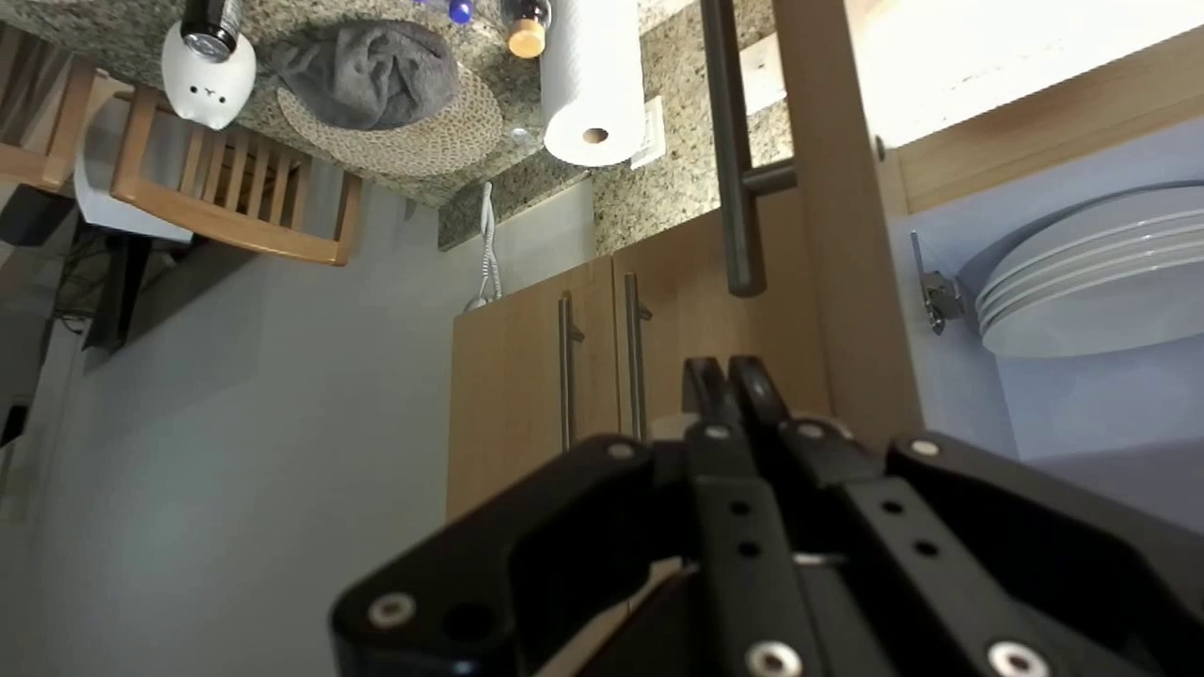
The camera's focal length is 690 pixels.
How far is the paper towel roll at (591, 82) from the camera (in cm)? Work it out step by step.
Real size ≈ 14.9 cm
Opposite edges: (542, 84), (642, 81)
Apparent size = √((642 − 542)² + (84 − 81)²) = 100 px
Depth = focal length × real size / apparent size = 690 × 14.9 / 100 = 102.8 cm
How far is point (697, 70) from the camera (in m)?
1.090
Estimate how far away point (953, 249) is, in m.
0.612
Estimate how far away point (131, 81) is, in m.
1.144
